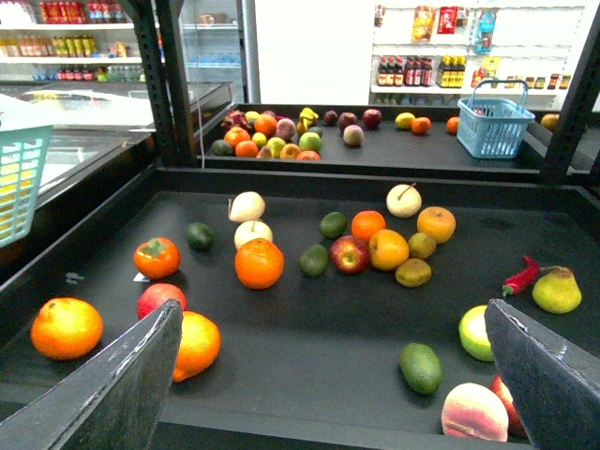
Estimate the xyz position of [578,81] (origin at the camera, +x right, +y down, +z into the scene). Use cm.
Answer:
(66.4, -35.4, 88.2)

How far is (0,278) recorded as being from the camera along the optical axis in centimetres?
64.7

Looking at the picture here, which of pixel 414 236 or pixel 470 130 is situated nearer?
pixel 414 236

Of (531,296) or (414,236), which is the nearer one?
(531,296)

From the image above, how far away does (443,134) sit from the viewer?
5.396 feet

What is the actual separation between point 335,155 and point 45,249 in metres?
1.015

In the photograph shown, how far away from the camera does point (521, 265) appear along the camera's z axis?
0.782 meters

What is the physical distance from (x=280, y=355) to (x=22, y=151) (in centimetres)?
47.6

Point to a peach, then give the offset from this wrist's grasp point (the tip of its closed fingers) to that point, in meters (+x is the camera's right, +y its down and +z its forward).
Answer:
(473, 412), offset (0.197, 0.194, 0.337)

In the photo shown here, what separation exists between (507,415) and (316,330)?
11.74 inches

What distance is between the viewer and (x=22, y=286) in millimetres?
644

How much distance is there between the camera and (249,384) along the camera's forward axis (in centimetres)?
54.7

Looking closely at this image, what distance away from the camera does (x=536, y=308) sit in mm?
673

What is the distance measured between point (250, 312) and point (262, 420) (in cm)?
25.5

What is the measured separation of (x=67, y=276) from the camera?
2.435 feet

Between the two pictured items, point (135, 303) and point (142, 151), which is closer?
point (135, 303)

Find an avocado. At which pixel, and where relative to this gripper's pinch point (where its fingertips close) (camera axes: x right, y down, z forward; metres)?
(420, 367), offset (0.160, 0.170, 0.420)

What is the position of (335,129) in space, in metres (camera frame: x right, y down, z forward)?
(0.161, -0.462, 1.727)

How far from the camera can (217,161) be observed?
1.189m
